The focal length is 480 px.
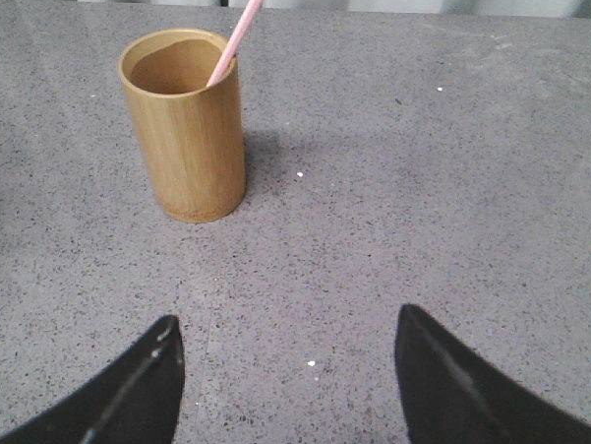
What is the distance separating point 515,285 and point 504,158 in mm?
147

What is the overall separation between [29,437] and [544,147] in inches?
20.12

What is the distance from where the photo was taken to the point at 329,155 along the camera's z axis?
0.46 metres

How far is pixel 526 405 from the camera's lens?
74 mm

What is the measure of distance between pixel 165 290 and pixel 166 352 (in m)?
0.28

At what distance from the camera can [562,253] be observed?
39.9 cm

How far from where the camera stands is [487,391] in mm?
78

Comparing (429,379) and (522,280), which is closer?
(429,379)

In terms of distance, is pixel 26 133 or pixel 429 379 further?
pixel 26 133

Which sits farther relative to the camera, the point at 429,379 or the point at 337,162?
the point at 337,162

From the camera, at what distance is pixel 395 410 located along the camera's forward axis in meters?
0.31

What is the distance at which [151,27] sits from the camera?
596mm

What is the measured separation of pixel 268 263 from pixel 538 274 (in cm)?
21.0

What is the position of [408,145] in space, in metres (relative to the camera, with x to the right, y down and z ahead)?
(0.111, -0.075, 0.477)

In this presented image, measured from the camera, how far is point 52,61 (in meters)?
0.54

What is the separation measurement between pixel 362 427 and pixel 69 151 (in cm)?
35.1

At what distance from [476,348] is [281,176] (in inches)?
8.41

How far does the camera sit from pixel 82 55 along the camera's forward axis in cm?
55.1

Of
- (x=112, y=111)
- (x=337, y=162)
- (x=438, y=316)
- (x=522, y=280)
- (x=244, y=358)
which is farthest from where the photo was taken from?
(x=112, y=111)

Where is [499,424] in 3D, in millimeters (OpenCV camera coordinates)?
(28, 28, 68)

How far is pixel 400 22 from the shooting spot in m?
0.63

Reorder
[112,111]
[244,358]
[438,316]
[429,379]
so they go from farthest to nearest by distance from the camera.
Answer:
[112,111] > [438,316] > [244,358] > [429,379]

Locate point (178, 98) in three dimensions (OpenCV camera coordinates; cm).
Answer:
(-7.3, -7.7, 30.1)
